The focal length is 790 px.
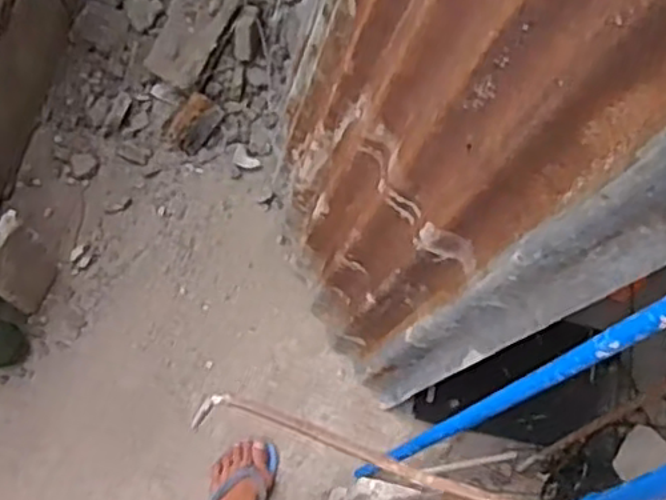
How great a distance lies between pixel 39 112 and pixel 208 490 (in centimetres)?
77.5

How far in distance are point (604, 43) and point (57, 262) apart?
1.193 meters

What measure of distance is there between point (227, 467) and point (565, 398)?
569 mm

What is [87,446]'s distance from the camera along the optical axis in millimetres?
1334

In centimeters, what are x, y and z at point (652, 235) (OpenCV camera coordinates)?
(24.3, -0.9, 60.2)

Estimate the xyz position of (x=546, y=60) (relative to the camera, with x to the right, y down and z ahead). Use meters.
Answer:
(0.159, -0.139, 0.599)

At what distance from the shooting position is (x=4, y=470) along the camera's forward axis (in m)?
1.334

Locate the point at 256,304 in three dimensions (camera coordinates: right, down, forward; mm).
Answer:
(-136, 101, 1395)

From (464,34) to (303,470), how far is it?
85.1 centimetres

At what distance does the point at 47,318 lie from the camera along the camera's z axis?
141.1cm

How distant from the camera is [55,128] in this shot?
1.530m

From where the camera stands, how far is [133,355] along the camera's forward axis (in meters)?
1.382

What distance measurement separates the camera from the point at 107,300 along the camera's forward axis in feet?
4.674

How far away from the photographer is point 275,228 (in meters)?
1.437

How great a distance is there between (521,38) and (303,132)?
646mm

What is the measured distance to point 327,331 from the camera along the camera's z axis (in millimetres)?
1354

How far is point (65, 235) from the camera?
4.856ft

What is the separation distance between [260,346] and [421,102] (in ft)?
2.255
